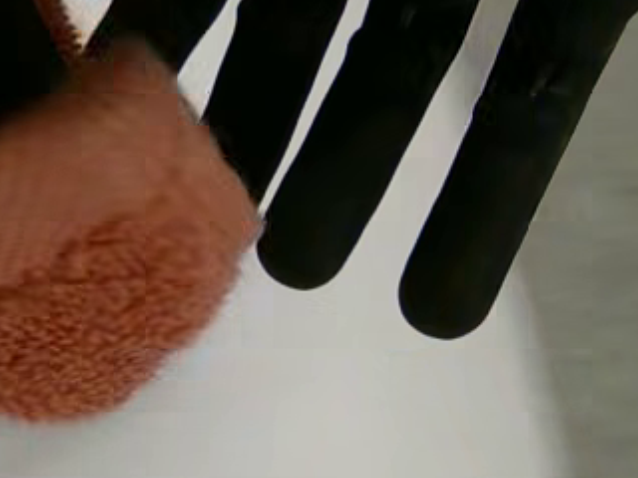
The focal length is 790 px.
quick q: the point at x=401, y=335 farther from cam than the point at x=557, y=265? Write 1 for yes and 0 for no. 0
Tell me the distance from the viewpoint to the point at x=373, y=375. It's roughly 45.7 cm from the lens.
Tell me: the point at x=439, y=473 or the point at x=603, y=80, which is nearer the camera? Pretty sure it's the point at x=439, y=473.
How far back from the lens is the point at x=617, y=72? 59.5 cm or so.
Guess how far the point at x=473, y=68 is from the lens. It's roughly 64.7 cm from the lens.
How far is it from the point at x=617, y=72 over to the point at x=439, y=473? Best guess: 30.8 cm.
